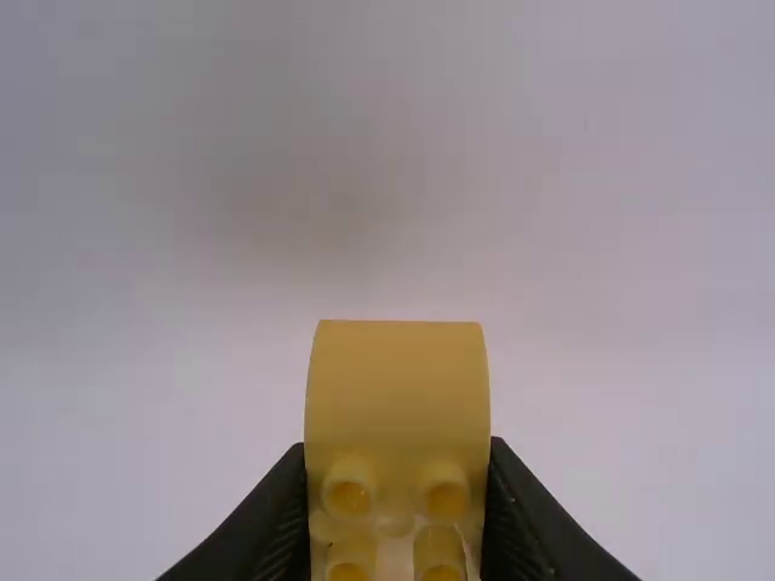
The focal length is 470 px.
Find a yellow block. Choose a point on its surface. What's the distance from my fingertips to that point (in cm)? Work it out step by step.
Where the fingertips would meet: at (400, 466), depth ≈ 9.5 cm
Yellow block: at (396, 416), depth ≈ 8.3 cm
Ahead = object depth − fingertip depth = 8.3 − 9.5 = -1.2 cm
Right of the fingertips ≈ -0.1 cm
Down from the fingertips ≈ -1.3 cm
Distance = √(ahead² + right² + down²) = √((-1.2)² + (-0.1)² + (-1.3)²) = 1.8 cm
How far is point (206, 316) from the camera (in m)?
0.151
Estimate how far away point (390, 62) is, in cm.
13.4
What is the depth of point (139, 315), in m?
0.146
